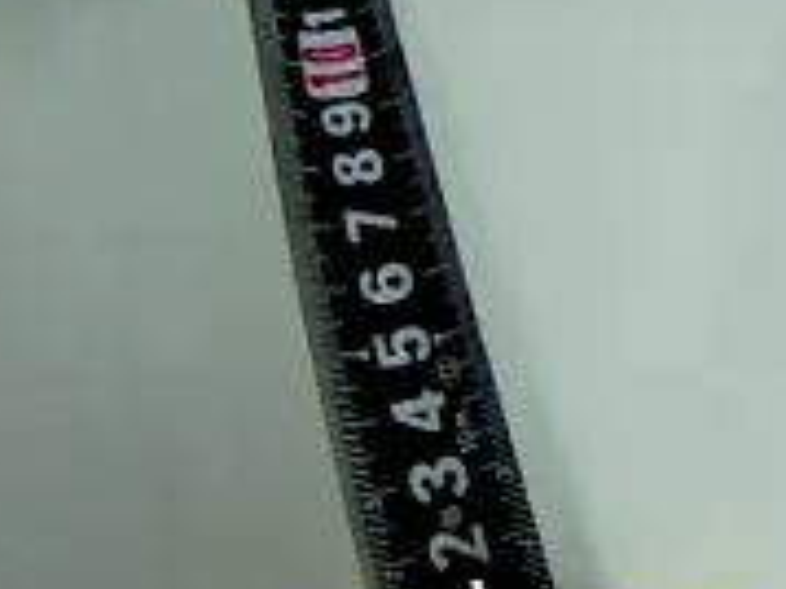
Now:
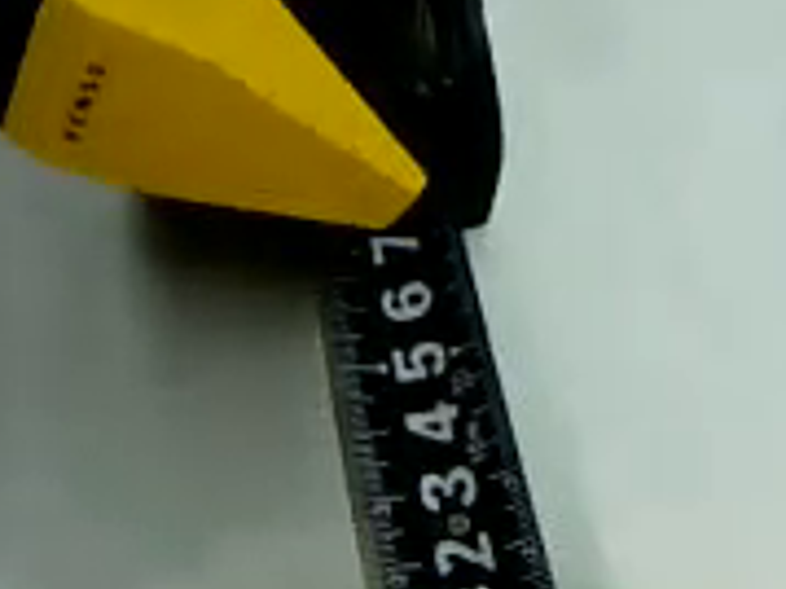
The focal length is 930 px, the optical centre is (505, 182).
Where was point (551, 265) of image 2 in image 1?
out of view
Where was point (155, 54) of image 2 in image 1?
out of view
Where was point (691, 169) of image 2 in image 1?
out of view
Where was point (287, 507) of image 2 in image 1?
out of view
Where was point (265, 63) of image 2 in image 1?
out of view
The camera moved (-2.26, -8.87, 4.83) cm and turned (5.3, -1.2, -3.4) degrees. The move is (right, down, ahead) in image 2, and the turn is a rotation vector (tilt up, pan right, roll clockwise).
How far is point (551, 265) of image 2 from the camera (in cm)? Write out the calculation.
In image 1: out of view, so can't triangulate
Depth ≈ 15.3 cm
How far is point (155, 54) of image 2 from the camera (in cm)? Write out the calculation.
In image 1: out of view, so can't triangulate
Depth ≈ 9.4 cm
